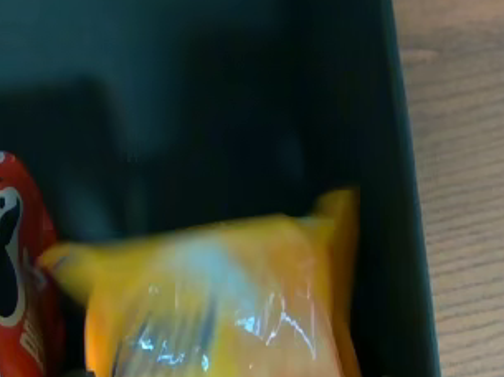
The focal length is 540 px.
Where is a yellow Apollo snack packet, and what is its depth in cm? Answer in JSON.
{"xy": [222, 359], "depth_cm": 11.1}
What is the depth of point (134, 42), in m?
0.170
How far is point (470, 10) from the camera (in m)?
0.188
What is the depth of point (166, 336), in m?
0.112
